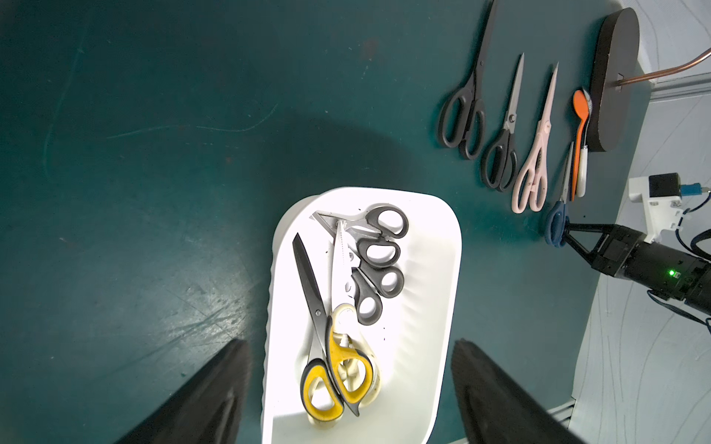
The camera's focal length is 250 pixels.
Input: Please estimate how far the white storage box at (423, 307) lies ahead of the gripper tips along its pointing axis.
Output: About 118 mm, forward only.
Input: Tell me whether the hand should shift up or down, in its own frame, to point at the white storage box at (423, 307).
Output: Move the gripper down.
